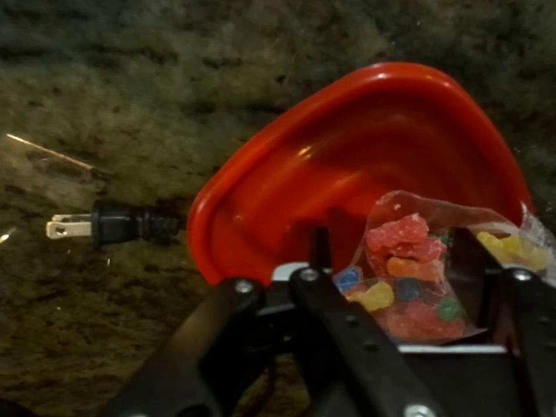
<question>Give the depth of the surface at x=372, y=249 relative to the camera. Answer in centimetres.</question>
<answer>21.0cm.</answer>
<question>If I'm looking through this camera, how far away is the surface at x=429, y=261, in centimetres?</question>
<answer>20.2cm.</answer>
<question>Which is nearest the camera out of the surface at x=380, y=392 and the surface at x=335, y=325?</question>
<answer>The surface at x=380, y=392.</answer>
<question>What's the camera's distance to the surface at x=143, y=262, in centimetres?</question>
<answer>23.3cm.</answer>
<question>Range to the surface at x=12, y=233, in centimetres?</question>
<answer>22.2cm.</answer>
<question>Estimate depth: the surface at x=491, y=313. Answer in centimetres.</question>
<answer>12.6cm.</answer>
